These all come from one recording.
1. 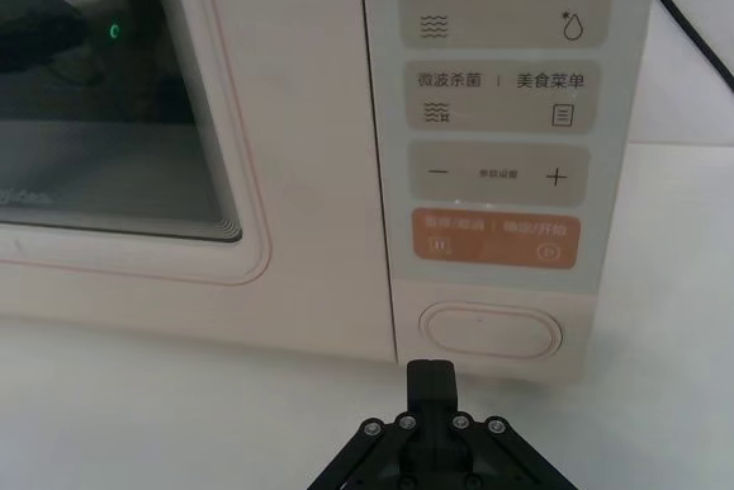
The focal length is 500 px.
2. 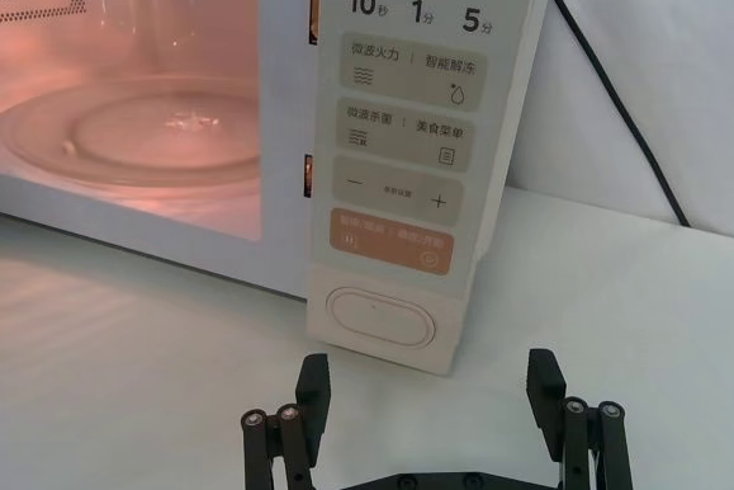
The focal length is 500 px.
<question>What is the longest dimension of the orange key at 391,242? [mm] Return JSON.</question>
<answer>{"answer_mm": 60}</answer>
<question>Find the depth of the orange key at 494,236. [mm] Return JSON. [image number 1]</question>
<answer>{"answer_mm": 181}</answer>
